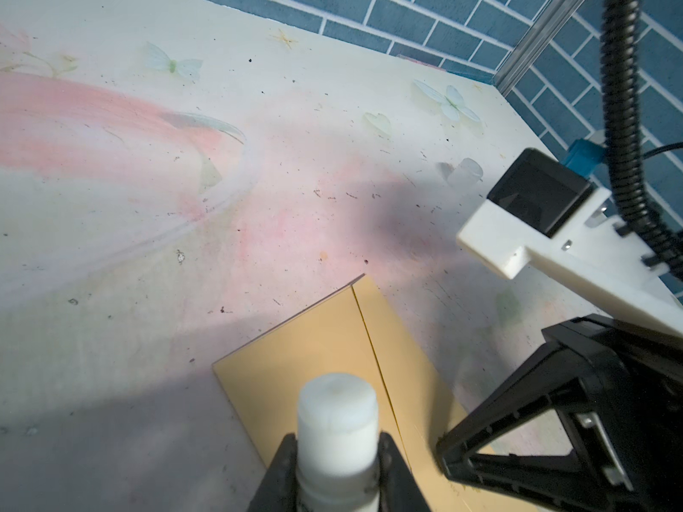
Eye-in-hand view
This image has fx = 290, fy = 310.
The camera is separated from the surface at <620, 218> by 12.7 centimetres.
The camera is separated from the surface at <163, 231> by 15.8 centimetres.
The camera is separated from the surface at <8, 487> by 8.7 centimetres.
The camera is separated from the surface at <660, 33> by 46.2 centimetres.
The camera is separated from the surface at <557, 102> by 57.1 centimetres.
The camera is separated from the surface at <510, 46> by 58.3 centimetres.
